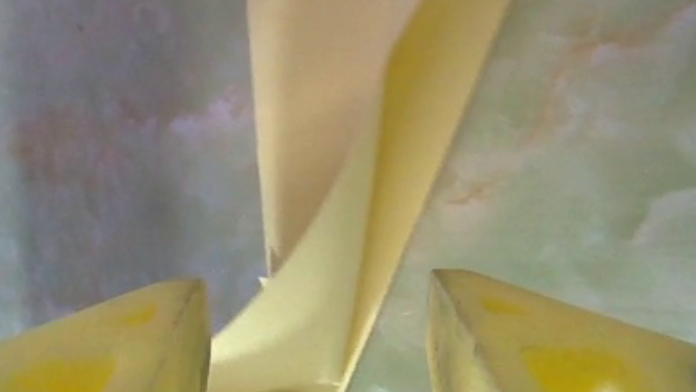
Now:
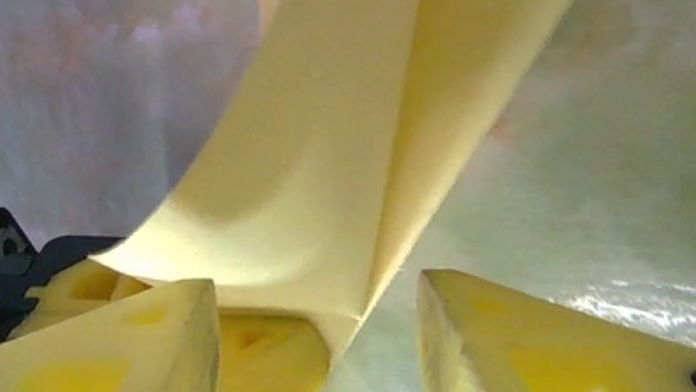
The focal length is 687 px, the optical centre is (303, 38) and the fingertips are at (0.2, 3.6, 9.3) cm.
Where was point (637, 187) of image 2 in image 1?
[579, 230]
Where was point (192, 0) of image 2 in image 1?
[226, 96]
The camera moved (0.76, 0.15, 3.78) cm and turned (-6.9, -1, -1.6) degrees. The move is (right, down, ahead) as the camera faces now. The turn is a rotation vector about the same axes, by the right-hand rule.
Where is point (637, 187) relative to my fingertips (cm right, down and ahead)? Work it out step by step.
Match in image 1: (579, 230)
Lens distortion: small
Without the rotation = (579, 230) rotated by (6.9, 1, 1.6) degrees = (581, 152)
Disparity in x = 581 - 637 = -56 px
Pixels from centre = 581 - 303 = 278 px
Depth = (focal length * move right - pixels from centre * move ahead) / disparity = (687 * 0.76 - 278 * 3.78) / (-56) = (522.12 - 1050.84) / (-56) = -528.72 / (-56) = 9.4 cm
Right of the camera = (x - centre x) * depth / focal length = (637 - 303) * 9.4 / 687 = 4.6 cm
Down from the camera = (y - centre y) * depth / focal length = (187 - 38) * 9.4 / 687 = 2.0 cm
From the fingertips = (right, down, depth) - fingertips = (4.6, 2.0, 9.4) - (0.2, 3.6, 9.3) = (4.4, -1.6, 0.1) cm
Between the fingers? maybe
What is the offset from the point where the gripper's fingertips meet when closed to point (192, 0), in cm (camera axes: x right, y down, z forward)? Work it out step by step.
Match in image 1: (226, 96)
Lens distortion: small
Without the rotation = (226, 96) rotated by (6.9, 1, 1.6) degrees = (238, 11)
Disparity in x = 238 - 192 = 46 px
Pixels from centre = 238 - 303 = -65 px
Depth = (focal length * move right - pixels from centre * move ahead) / disparity = (687 * 0.76 - (-65) * 3.78) / 46 = (522.12 - (-245.7)) / 46 = 767.82 / 46 = 16.7 cm
Right of the camera = (x - centre x) * depth / focal length = (192 - 303) * 16.7 / 687 = -2.7 cm
Down from the camera = (y - centre y) * depth / focal length = (0 - 38) * 16.7 / 687 = -0.9 cm
From the fingertips = (right, down, depth) - fingertips = (-2.7, -0.9, 16.7) - (0.2, 3.6, 9.3) = (-2.9, -4.5, 7.4) cm
Between the fingers? no
